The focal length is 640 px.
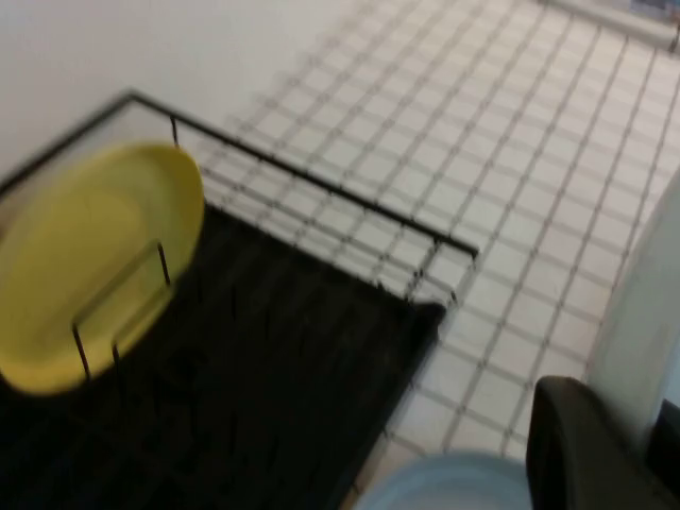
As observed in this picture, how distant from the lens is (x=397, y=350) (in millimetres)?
447

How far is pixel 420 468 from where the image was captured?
376mm

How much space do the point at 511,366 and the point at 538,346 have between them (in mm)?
29

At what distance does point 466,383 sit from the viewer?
1.437 ft

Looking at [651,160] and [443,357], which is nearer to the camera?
[443,357]

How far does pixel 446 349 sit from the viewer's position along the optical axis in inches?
17.87

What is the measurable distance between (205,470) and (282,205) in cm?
22.5

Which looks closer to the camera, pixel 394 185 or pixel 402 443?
pixel 402 443

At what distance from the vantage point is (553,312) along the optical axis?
1.598 ft

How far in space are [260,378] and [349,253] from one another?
132 mm

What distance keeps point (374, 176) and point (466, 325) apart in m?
0.161

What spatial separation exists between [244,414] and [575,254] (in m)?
0.298

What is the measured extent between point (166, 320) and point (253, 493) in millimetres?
128

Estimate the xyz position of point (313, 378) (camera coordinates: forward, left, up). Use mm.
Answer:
(424, 19, -77)

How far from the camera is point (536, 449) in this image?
113 millimetres

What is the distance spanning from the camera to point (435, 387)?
0.432 metres

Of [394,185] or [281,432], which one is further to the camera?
[394,185]

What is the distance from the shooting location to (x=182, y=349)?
0.421 metres

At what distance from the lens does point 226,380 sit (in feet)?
1.355

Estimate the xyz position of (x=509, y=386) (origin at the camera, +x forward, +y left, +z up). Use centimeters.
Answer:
(44.0, -11.3, -8.5)

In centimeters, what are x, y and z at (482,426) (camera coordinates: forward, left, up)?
(41.8, -9.0, -10.7)
